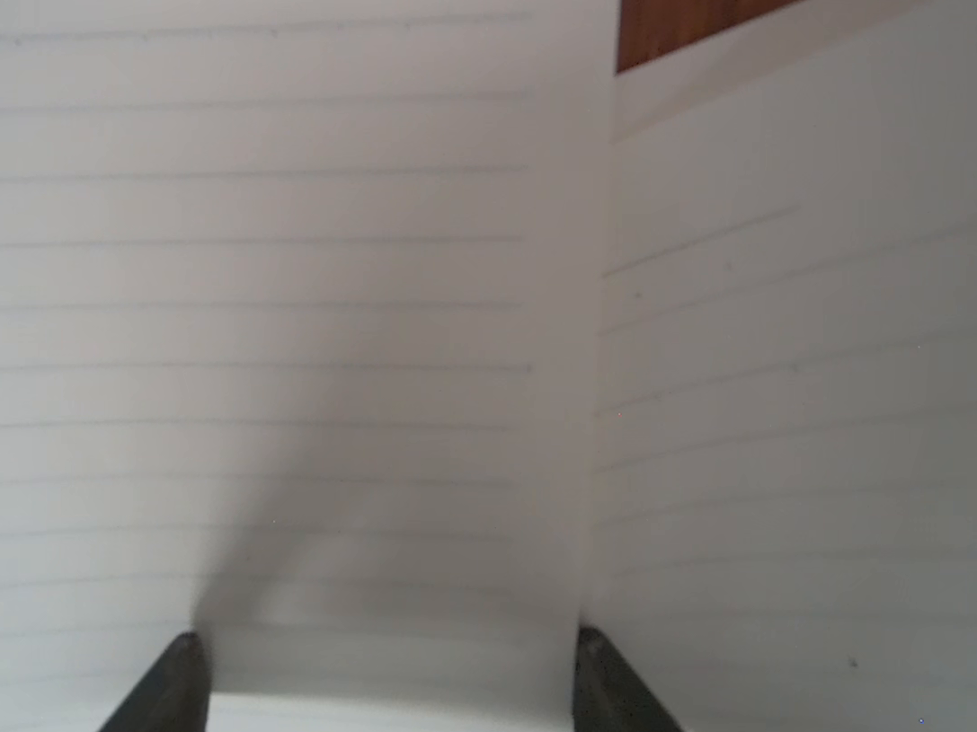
Operator: To move the view from the notebook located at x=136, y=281 over to the page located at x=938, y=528, should the frame pan right or left?
Robot: right
Operator: Would rotating the camera to the right push the page further from the centre of view?
Robot: no
Operator: Is the notebook's pixel x-coordinate greater than half the image width?
Robot: no
Operator: With y measured upward from the image's bottom edge, is the y of the notebook less than the y of the page?
Robot: no
